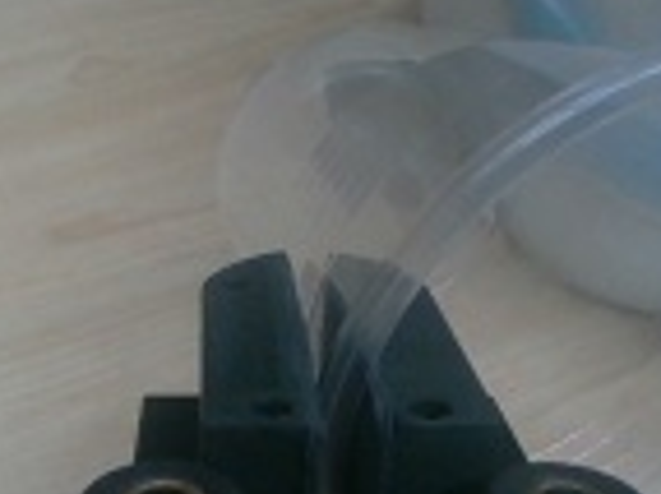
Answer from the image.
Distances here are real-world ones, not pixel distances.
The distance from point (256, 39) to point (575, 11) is 12.4 cm.
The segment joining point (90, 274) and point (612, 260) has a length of 13.2 cm.
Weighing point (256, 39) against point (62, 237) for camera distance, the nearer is point (62, 237).
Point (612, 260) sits 26.3 cm from the camera.
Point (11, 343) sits 23.0 cm from the camera.
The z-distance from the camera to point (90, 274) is 24.9 cm.
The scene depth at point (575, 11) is 22.8 cm.
